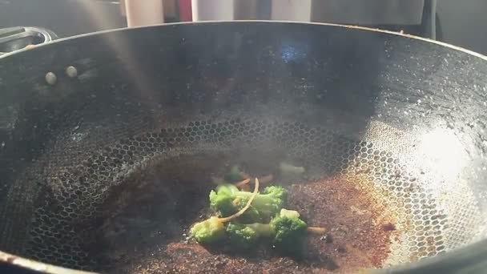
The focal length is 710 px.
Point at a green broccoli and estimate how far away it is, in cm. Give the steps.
Position in the image: (273, 230)
Opposite edges: (228, 235), (306, 228)
Span in the image = √((306 - 228)² + (235 - 228)²) = 78 px
Real span ≈ 4.8 cm
Depth = focal length · real span / span in the image = 710 · 4.8 / 78 = 43.7 cm
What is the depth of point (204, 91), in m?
0.562
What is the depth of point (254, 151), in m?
0.544
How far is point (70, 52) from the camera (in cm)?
49.7
